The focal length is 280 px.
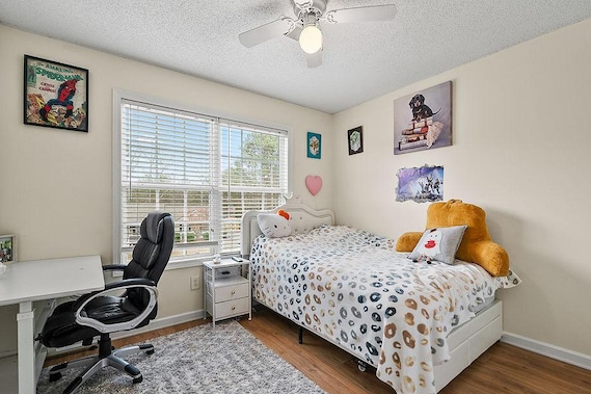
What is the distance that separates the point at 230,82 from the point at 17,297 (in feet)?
8.24

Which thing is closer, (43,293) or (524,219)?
(43,293)

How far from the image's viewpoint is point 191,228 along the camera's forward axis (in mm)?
2936

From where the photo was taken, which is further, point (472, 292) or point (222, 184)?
point (222, 184)

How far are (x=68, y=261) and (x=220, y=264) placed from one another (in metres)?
1.19

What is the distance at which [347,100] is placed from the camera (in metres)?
3.58

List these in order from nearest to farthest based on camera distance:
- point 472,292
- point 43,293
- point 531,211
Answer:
1. point 43,293
2. point 472,292
3. point 531,211

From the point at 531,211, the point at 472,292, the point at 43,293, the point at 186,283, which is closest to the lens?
the point at 43,293

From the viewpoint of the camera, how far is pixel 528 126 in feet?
7.55

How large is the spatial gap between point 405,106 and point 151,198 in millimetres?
2799

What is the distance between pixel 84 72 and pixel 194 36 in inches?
39.1

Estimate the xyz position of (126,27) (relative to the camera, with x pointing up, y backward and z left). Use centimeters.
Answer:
(125, -213, 125)

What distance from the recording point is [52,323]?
167cm

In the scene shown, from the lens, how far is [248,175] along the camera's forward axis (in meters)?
3.38

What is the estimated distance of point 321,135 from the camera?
4.00 meters

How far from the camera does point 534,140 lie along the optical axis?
2.27 m

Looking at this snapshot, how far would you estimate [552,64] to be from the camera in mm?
2185

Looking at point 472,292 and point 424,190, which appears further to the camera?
point 424,190

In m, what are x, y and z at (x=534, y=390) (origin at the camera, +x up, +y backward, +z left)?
(-1.21, -1.75, -1.50)

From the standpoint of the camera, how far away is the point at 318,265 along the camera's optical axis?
2242 millimetres

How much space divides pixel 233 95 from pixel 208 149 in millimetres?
684

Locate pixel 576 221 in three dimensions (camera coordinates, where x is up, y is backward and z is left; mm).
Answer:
(-184, -2062, -2062)

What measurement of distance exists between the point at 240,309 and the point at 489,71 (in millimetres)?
3187
